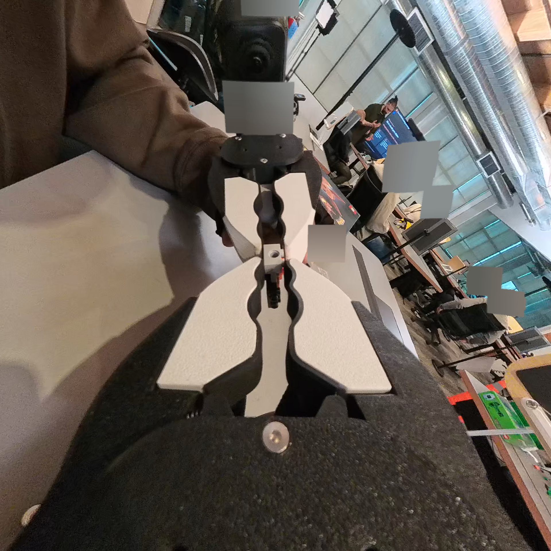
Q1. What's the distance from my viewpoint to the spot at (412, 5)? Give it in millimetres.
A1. Maybe 3895 millimetres.

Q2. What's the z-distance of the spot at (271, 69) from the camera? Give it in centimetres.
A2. The camera is 16.3 centimetres from the spot at (271, 69).

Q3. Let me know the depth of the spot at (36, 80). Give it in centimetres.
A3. Estimated at 18.8 centimetres.

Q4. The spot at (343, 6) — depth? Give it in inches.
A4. 171.3 inches from the camera.

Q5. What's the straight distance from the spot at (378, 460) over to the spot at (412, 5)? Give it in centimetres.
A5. It's about 640.8 centimetres.

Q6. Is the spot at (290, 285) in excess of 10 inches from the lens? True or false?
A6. False.

